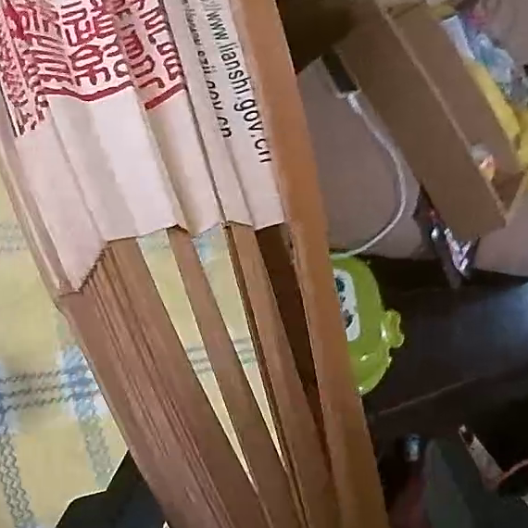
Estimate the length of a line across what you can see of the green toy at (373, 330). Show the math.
True span ≈ 17.2 cm
Endpoints: (360, 257), (383, 380)
Apparent span = √((383 - 360)² + (380 - 257)²) = 125 px
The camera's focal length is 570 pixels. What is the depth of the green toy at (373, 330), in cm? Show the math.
Distance from the camera = focal length · true span / apparent span = 570 · 17.2 / 125 = 78.4 cm
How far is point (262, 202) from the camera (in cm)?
10.9
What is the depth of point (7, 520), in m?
0.13
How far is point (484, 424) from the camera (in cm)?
151.3
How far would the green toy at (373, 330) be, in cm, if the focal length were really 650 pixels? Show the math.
Distance from the camera = focal length · true span / apparent span = 650 · 17.2 / 125 = 89.4 cm
